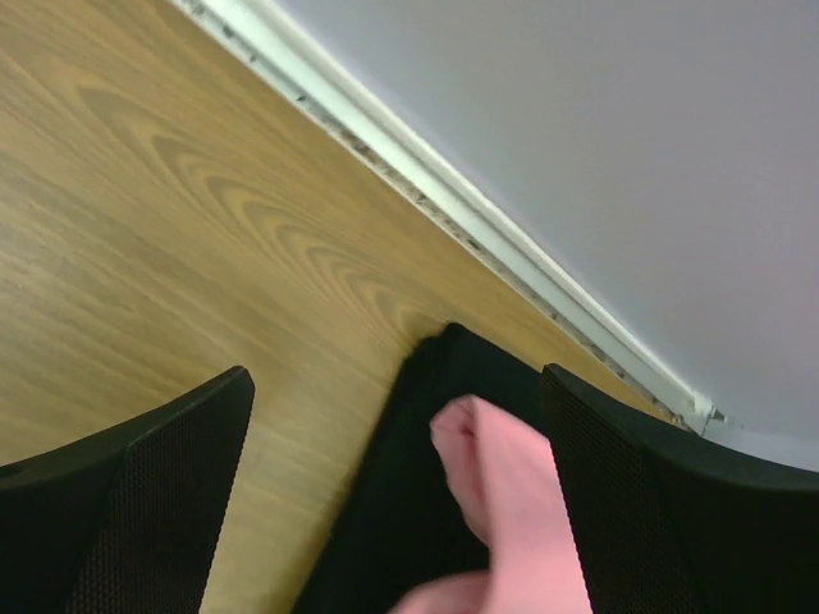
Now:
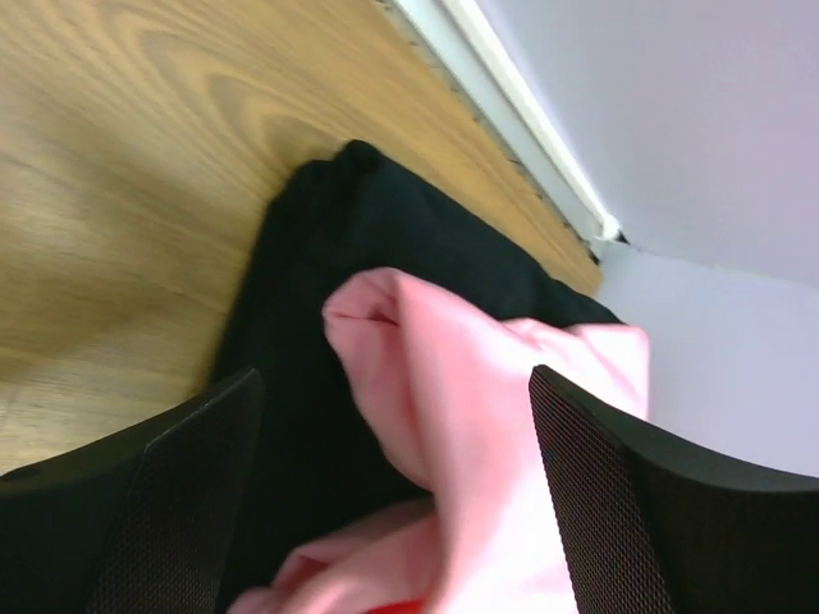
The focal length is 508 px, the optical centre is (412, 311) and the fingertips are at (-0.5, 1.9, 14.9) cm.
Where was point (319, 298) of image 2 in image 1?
[429, 415]
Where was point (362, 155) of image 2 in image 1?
[454, 330]
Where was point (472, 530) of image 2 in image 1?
[515, 573]
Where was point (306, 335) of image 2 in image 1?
[420, 442]
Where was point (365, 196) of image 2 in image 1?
[453, 350]
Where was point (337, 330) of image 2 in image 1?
[438, 436]
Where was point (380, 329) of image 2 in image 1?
[465, 439]
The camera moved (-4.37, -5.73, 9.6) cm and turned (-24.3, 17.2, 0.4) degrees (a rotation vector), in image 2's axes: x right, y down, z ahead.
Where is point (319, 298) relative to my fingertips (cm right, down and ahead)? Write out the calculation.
Match in image 1: (429, 415)
Lens distortion: small
Without the rotation = (429, 415) rotated by (24.3, -17.2, -0.4) degrees = (270, 195)
Parallax in y = 195 - 298 = -103 px
Pixels from centre = 195 - 311 = -116 px
Depth = (focal length * move down - pixels from centre * move ahead) / parallax = (508 * (-5.73) - (-116) * 9.6) / (-103) = (-2910.84 - (-1113.6)) / (-103) = -1797.24 / (-103) = 17.4 cm
Right of the camera = (x - centre x) * depth / focal length = (319 - 412) * 17.4 / 508 = -3.2 cm
Down from the camera = (y - centre y) * depth / focal length = (298 - 311) * 17.4 / 508 = -0.4 cm
From the fingertips = (right, down, depth) - fingertips = (-3.2, -0.4, 17.4) - (-0.5, 1.9, 14.9) = (-2.7, -2.3, 2.5) cm
Would closing now pinch that exact spot? no
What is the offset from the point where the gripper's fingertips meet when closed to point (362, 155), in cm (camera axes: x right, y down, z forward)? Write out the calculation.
Match in image 1: (454, 330)
Lens distortion: small
Without the rotation = (454, 330) rotated by (24.3, -17.2, -0.4) degrees = (294, 100)
Parallax in x = 294 - 362 = -68 px
Pixels from centre = 294 - 412 = -118 px
Depth = (focal length * move right - pixels from centre * move ahead) / parallax = (508 * (-4.37) - (-118) * 9.6) / (-68) = (-2219.96 - (-1132.8)) / (-68) = -1087.16 / (-68) = 16.0 cm
Right of the camera = (x - centre x) * depth / focal length = (362 - 412) * 16.0 / 508 = -1.6 cm
Down from the camera = (y - centre y) * depth / focal length = (155 - 311) * 16.0 / 508 = -4.9 cm
From the fingertips = (right, down, depth) - fingertips = (-1.6, -4.9, 16.0) - (-0.5, 1.9, 14.9) = (-1.1, -6.8, 1.1) cm
Would closing now pinch that exact spot? no
